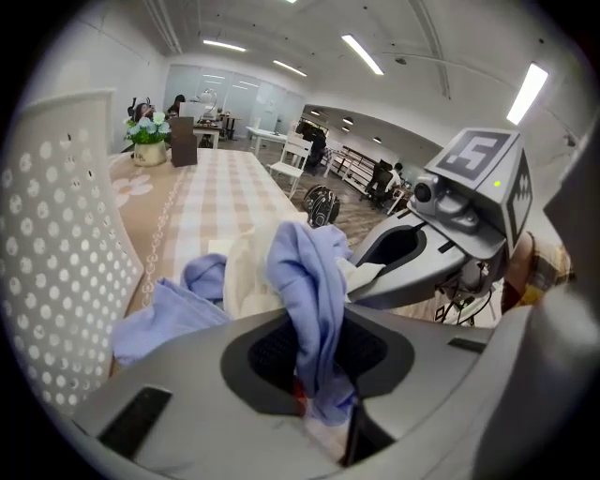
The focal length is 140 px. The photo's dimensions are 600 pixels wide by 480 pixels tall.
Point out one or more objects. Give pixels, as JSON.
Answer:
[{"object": "blue garment", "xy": [308, 280]}]

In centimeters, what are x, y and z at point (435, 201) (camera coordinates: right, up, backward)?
(11.1, 3.0, -10.1)

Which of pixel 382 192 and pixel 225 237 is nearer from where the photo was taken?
pixel 225 237

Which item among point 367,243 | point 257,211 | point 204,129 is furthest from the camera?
point 204,129

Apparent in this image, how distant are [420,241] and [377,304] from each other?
6.5 centimetres

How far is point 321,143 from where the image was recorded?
111.83 inches

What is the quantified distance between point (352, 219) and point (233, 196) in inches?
83.22

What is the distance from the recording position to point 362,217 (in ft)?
8.051

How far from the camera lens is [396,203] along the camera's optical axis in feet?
10.580

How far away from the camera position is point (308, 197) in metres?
1.777

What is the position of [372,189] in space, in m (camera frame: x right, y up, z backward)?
(1.395, 1.025, -2.982)

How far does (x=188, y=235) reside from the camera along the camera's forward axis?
0.197 metres

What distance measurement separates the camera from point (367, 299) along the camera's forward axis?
10.3cm

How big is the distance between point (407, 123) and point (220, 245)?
4.210 metres

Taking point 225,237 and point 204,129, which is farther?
point 204,129

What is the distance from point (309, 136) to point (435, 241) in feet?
10.778

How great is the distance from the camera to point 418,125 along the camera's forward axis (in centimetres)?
224.5

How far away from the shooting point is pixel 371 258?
0.457 feet
